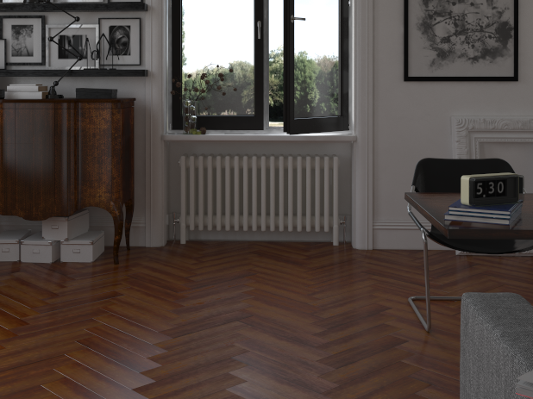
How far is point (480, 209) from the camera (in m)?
3.304
